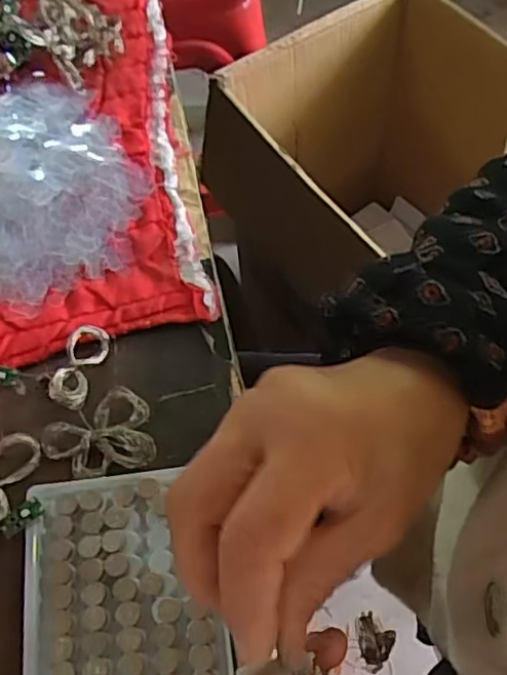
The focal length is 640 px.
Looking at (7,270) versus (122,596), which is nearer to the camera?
(122,596)

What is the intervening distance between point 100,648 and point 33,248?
23.6 centimetres

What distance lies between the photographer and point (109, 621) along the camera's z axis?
0.287 meters

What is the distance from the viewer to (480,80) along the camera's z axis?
1053mm

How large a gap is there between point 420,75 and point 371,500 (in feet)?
3.090

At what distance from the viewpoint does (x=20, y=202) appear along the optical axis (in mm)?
408

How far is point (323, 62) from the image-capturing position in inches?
35.67

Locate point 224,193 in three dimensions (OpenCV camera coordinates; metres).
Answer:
(-0.034, -0.171, 0.828)

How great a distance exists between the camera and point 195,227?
1.356ft

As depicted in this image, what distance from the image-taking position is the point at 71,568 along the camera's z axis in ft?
0.981

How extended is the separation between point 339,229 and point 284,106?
0.980 feet

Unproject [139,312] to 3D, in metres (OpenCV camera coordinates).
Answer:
(-0.065, -0.012, 0.379)

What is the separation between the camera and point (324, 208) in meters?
0.703

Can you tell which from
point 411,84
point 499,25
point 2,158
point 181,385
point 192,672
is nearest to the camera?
point 192,672

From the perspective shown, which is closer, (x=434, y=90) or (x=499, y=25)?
(x=434, y=90)

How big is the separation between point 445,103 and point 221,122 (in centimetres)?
44.5

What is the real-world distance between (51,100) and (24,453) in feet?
0.823

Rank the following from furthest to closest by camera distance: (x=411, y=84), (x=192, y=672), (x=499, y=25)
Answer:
(x=499, y=25) → (x=411, y=84) → (x=192, y=672)

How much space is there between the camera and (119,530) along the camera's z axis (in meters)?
0.307

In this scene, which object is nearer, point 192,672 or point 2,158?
point 192,672

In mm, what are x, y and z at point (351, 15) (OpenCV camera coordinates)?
(129, -401, 886)

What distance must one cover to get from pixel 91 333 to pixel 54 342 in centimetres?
2.2

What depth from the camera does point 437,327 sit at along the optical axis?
230 millimetres
